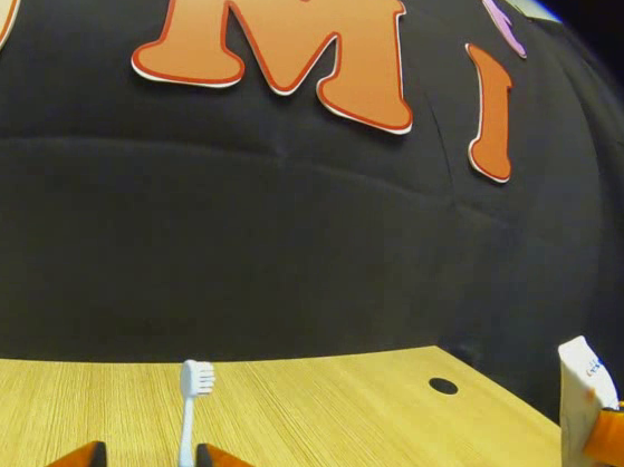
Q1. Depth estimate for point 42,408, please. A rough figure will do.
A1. Estimated at 24 cm.

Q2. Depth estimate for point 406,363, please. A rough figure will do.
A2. Estimated at 58 cm.

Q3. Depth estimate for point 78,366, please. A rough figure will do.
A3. Estimated at 34 cm.

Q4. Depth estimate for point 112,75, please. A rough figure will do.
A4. Estimated at 32 cm.

